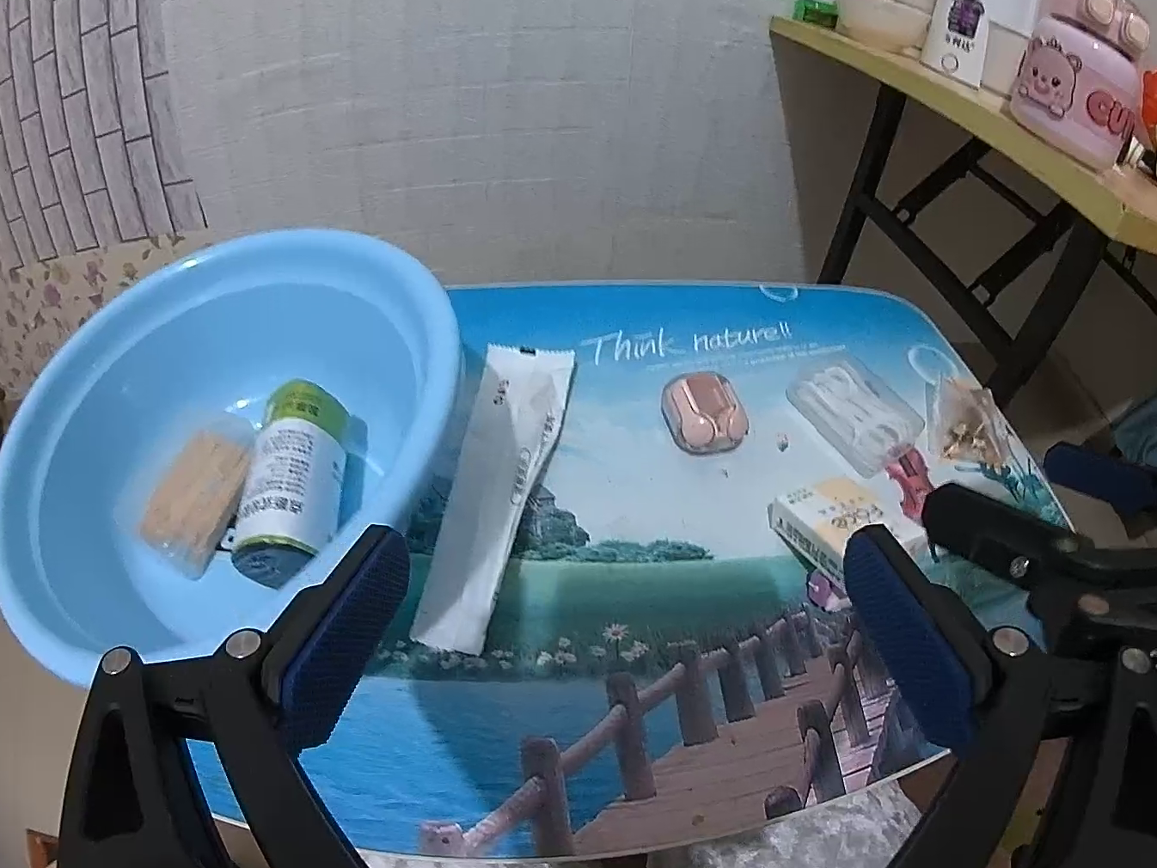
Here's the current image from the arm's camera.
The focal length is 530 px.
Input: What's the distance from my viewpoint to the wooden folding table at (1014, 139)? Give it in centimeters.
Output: 29.1 centimeters.
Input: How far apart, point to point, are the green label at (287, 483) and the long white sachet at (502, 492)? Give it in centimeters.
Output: 10.1 centimeters.
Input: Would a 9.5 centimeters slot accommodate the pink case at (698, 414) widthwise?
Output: Yep.
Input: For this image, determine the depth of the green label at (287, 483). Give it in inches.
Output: 7.5 inches.
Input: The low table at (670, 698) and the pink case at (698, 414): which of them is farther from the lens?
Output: The pink case.
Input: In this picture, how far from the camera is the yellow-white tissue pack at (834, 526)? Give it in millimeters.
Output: 216 millimeters.
